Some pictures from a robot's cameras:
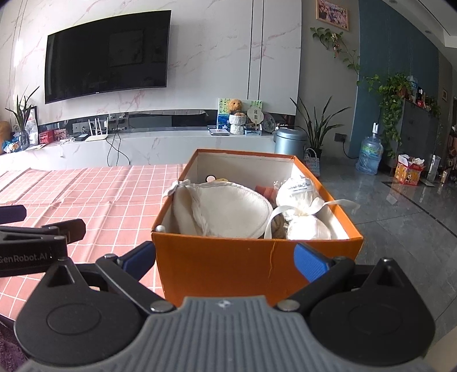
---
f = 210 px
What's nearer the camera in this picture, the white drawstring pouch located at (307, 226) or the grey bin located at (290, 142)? white drawstring pouch
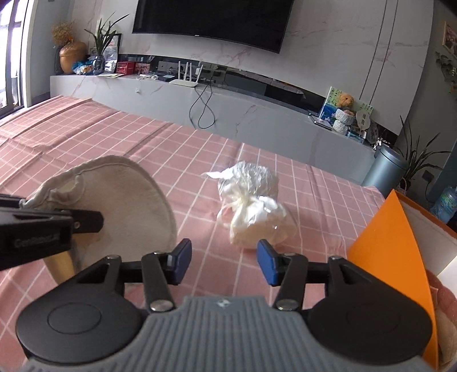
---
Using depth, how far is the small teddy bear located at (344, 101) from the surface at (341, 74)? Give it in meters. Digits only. 0.22
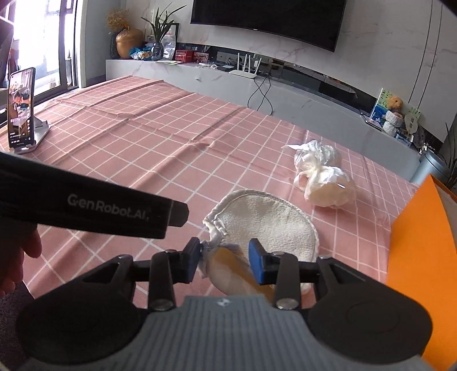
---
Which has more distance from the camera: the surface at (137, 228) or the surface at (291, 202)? surface at (291, 202)
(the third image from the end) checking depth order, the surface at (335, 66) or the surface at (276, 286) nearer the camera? surface at (276, 286)
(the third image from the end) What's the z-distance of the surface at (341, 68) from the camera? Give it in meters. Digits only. 1.80
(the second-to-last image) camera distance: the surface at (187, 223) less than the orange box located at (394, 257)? Nope
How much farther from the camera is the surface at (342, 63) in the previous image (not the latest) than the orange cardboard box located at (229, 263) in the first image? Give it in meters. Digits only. 1.00
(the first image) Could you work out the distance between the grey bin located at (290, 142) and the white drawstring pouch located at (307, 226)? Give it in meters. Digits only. 1.39
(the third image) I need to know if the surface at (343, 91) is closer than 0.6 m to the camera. Nope
